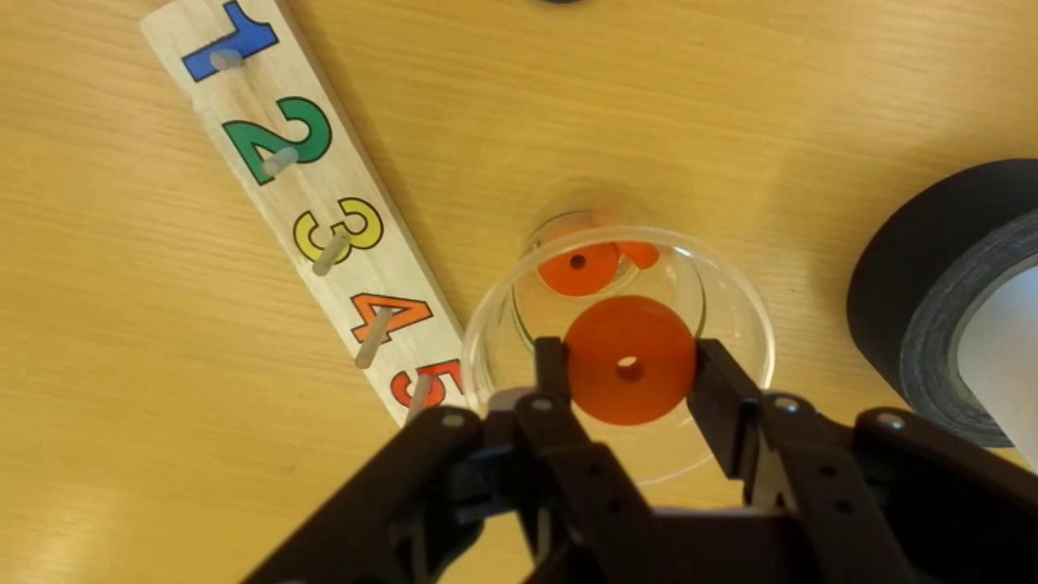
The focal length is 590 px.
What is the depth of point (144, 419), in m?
0.33
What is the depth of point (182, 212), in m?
0.27
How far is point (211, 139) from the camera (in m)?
0.26
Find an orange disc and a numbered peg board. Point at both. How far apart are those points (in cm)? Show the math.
Orange disc: at (628, 337), depth ~ 15.9 cm
Numbered peg board: at (264, 104), depth ~ 23.9 cm
Gap across the image ~ 15.8 cm
Depth gap = 23.9 - 15.9 = 8.0 cm
Total distance = sqrt(gap across the image**2 + depth gap**2) = sqrt(15.8**2 + 8.0**2) = 17.7 cm
